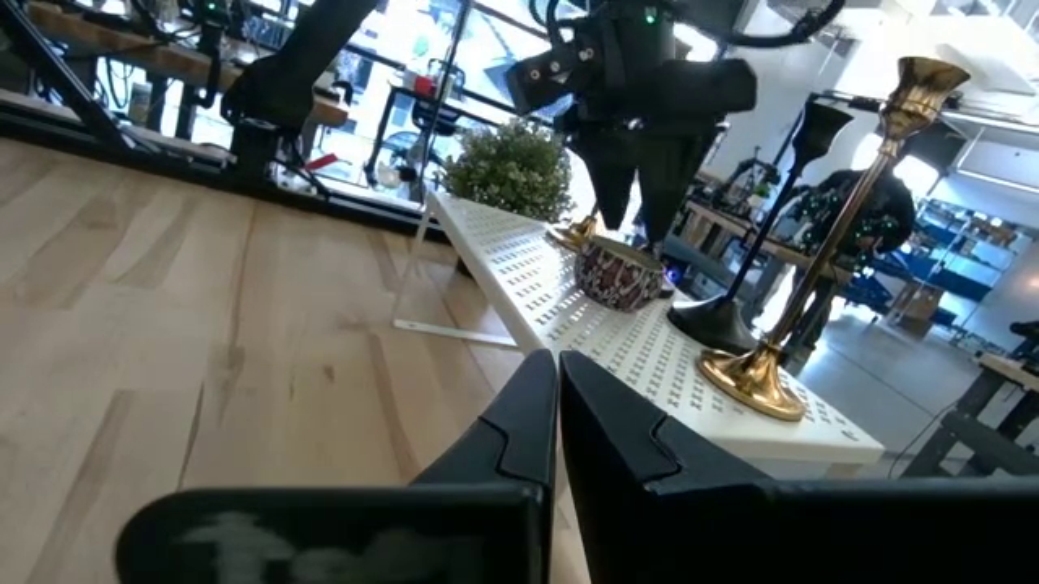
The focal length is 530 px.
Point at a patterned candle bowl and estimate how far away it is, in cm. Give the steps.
Position in the image: (619, 274)
Edges: (575, 258), (657, 293)
Apparent span = √((657 - 575)² + (293 - 258)²) = 89 px
True span ≈ 6.0 cm
Distance from the camera = focal length · true span / apparent span = 530 · 6.0 / 89 = 35.7 cm
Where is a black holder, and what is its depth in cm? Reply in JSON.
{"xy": [708, 318], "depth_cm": 37.0}
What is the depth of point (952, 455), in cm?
260.8
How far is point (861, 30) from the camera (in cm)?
343.7
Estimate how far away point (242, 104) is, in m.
0.625
